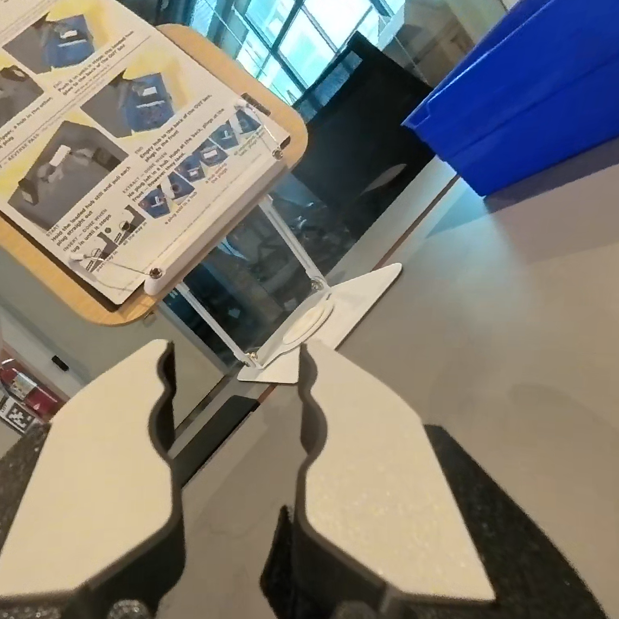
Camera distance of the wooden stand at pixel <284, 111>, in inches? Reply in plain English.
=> Looking through the camera, the wooden stand at pixel <284, 111> is about 21.7in away.
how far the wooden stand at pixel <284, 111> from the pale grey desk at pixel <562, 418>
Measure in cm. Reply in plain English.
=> The distance separating the wooden stand at pixel <284, 111> and the pale grey desk at pixel <562, 418> is roughly 47.2cm.
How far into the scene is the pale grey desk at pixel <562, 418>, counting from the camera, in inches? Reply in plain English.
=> The pale grey desk at pixel <562, 418> has a depth from the camera of 7.3in.
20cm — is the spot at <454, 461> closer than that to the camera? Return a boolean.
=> true
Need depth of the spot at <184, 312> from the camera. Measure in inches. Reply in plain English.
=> From where the picture was taken, the spot at <184, 312> is about 159.3in away.
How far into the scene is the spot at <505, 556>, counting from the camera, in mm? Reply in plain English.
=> From the lens, the spot at <505, 556> is about 68mm away.
